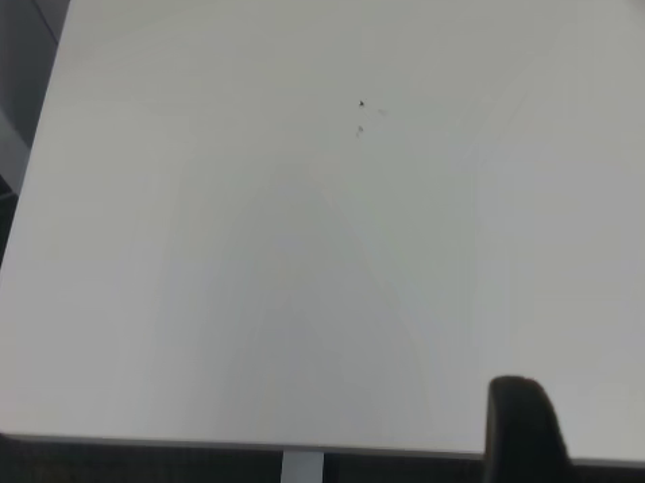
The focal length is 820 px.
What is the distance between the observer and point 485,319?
0.503 metres

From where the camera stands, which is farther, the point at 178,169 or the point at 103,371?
the point at 178,169

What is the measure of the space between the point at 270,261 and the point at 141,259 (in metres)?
0.083

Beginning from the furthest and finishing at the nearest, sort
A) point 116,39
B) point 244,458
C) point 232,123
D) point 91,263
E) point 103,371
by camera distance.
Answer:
1. point 244,458
2. point 116,39
3. point 232,123
4. point 91,263
5. point 103,371

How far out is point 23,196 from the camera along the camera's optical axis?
0.570m

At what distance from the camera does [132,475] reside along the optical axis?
1.388 m

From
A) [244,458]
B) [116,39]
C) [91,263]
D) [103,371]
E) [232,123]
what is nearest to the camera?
[103,371]

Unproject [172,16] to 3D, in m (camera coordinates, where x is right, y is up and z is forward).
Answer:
(-0.112, 0.168, 0.631)

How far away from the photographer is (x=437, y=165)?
554 millimetres

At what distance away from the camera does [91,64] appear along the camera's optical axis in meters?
0.617

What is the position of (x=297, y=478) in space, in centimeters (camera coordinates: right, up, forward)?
(-3.8, -37.0, 129.4)

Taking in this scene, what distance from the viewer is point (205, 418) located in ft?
1.612

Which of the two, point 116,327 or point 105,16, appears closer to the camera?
point 116,327

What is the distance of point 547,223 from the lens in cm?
52.8

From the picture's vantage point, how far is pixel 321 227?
21.29 inches

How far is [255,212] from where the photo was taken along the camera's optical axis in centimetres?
55.0

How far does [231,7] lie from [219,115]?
97mm

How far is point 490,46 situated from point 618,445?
0.962ft

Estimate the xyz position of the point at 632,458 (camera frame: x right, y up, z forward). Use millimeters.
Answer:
(175, -123, 460)

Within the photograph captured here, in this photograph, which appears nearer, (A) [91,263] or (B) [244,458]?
(A) [91,263]

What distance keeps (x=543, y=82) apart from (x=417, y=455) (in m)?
0.275

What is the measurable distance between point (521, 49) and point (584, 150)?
9.4 centimetres

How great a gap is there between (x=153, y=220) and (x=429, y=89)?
21.1cm
